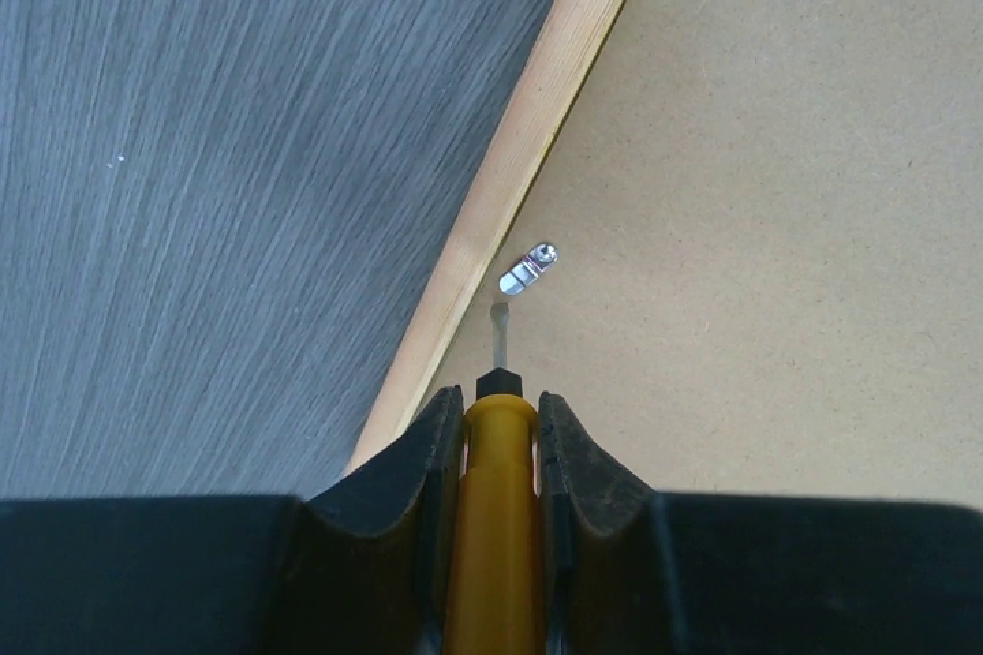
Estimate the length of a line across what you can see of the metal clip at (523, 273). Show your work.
True size ≈ 2.3 cm
Opposite edges: (503, 292), (553, 246)
Size in the image = √((553 − 503)² + (292 − 246)²) = 68 px
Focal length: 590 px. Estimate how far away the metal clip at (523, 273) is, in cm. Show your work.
Depth = focal length × true size ÷ size in the image = 590 × 2.3 ÷ 68 = 20.0 cm
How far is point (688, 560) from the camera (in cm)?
3.2
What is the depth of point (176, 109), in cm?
20.0
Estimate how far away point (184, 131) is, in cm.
20.4
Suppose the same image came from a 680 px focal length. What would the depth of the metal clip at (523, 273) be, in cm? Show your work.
Depth = focal length × true size ÷ size in the image = 680 × 2.3 ÷ 68 = 23.0 cm
